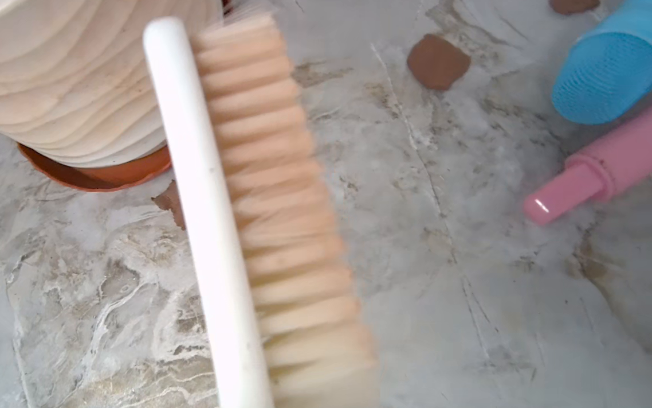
greater camera distance (pixel (346, 72), pixel (582, 302)) ... Pixel (346, 72).
camera-to-blue silicone brush at (631, 47) distance ... 10.5 inches.
measured depth of the white scrub brush at (226, 244) ... 2.6 inches.
3D dist the pot at (82, 77) to the blue silicone brush at (631, 47) ... 11.9 inches.
pixel (165, 230) camera distance ... 11.6 inches.
the pot at (82, 77) depth estimate ... 7.4 inches.
point-to-point distance the white scrub brush at (226, 244)–pixel (467, 150) ... 10.4 inches.
depth at pixel (244, 141) ... 3.2 inches.
